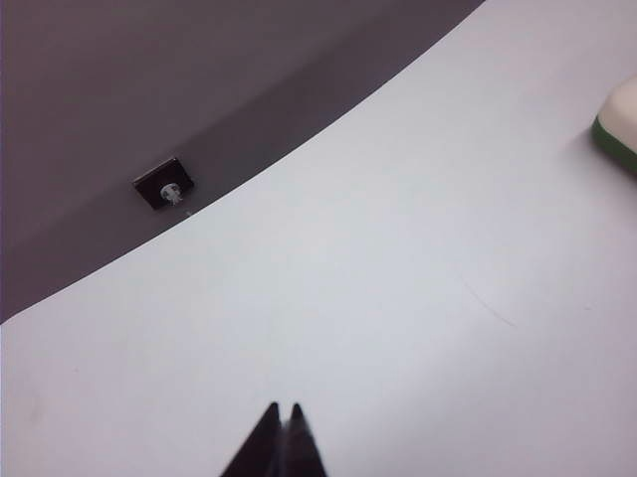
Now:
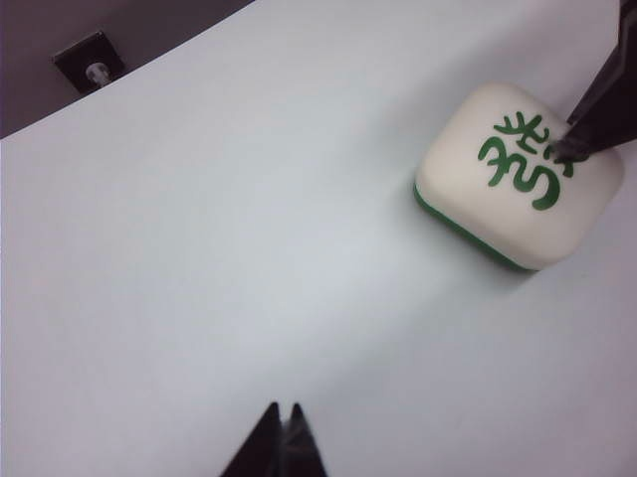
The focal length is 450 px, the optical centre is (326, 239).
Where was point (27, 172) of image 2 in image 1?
[119, 298]
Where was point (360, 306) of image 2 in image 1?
[428, 421]
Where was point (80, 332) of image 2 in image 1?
[161, 451]
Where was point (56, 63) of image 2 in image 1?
[135, 187]
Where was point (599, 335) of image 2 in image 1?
out of view
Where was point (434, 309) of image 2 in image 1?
[505, 424]
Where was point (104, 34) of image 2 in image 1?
[177, 160]
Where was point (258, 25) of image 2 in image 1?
[315, 157]
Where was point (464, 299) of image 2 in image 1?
[535, 412]
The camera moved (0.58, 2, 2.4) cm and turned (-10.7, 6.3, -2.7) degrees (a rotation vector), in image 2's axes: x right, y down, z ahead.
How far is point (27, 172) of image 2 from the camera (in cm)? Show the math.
Same point in image 1: (119, 298)
Lens distortion: small
Without the rotation = (119, 298) rotated by (10.7, -6.3, 2.7) degrees = (56, 203)
Shift in y = 203 - 172 = 31 px
Pixels from centre = 203 - 239 = -36 px
Depth = (focal length · move down - pixels from centre · move ahead) / shift = (450 · 2 - (-36) · 2.4) / 31 = (900 - (-86.4)) / 31 = 986.4 / 31 = 31.8 cm
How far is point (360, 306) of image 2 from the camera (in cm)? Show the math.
Same point in image 1: (428, 421)
Lens distortion: small
Without the rotation = (428, 421) rotated by (10.7, -6.3, 2.7) degrees = (367, 330)
Shift in y = 330 - 306 = 24 px
Pixels from centre = 330 - 239 = 91 px
Depth = (focal length · move down - pixels from centre · move ahead) / shift = (450 · 2 - 91 · 2.4) / 24 = (900 - 218.4) / 24 = 681.6 / 24 = 28.4 cm
